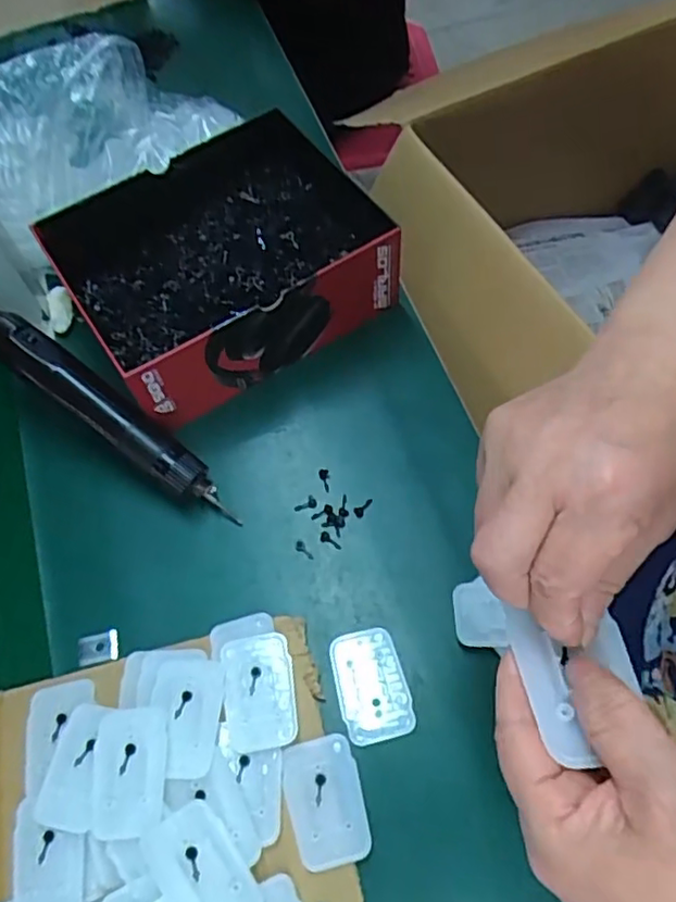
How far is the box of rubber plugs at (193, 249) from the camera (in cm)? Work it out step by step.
Edges: (97, 340), (361, 190)
Physical span ~ 25.9 cm
Apparent span = sqrt((361 - 97)**2 + (340 - 190)**2) = 304 px
Focal length ~ 680 px
Distance = focal length * physical span / apparent span = 680 * 25.9 / 304 = 57.9 cm
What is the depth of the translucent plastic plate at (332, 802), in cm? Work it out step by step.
Edges: (311, 740), (344, 865)
Physical span ~ 8.0 cm
Apparent span = sqrt((344 - 311)**2 + (865 - 740)**2) = 129 px
Distance = focal length * physical span / apparent span = 680 * 8.0 / 129 = 42.2 cm
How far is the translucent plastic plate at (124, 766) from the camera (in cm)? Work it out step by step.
Edges: (132, 708), (127, 840)
Physical span ~ 7.9 cm
Apparent span = sqrt((132 - 127)**2 + (840 - 708)**2) = 132 px
Distance = focal length * physical span / apparent span = 680 * 7.9 / 132 = 40.7 cm
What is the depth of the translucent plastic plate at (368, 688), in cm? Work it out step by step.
Edges: (357, 631), (386, 742)
Physical span ~ 7.6 cm
Apparent span = sqrt((386 - 357)**2 + (742 - 631)**2) = 115 px
Distance = focal length * physical span / apparent span = 680 * 7.6 / 115 = 44.9 cm
